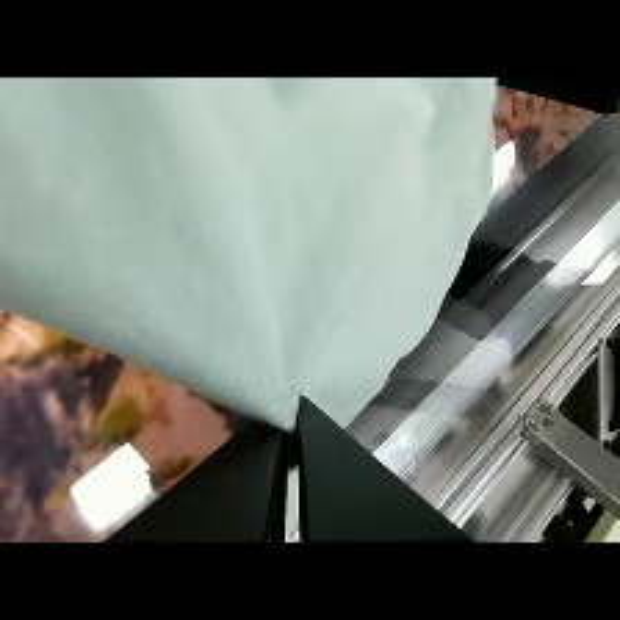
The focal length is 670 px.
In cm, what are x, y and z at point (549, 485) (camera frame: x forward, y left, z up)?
(61.9, -24.3, -15.4)

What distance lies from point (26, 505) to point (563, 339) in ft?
1.466

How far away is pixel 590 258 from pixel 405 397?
240 millimetres

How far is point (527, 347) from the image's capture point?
522 millimetres

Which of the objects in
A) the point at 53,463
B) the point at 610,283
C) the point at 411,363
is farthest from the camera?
the point at 610,283

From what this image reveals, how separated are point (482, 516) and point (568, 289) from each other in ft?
0.648

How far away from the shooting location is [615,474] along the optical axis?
456 millimetres

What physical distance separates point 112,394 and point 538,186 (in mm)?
341

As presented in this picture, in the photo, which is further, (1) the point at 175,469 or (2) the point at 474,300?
(2) the point at 474,300

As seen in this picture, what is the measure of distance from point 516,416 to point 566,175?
189mm

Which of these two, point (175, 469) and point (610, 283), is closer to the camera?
point (175, 469)

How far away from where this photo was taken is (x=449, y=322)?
1.470ft

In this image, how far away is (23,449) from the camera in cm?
27.5

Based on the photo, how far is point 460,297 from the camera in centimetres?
45.2

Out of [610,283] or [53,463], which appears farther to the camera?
[610,283]

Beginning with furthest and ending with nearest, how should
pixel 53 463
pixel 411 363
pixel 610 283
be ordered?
1. pixel 610 283
2. pixel 411 363
3. pixel 53 463

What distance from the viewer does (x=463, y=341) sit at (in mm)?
457

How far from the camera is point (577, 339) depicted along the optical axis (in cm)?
57.1

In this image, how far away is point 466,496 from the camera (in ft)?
1.592

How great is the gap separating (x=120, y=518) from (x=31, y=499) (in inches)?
1.81

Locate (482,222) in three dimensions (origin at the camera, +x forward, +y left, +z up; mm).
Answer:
(443, -130, 65)

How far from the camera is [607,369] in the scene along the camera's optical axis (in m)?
0.597

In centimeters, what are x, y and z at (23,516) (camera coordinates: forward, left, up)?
(28.1, 11.2, -8.3)
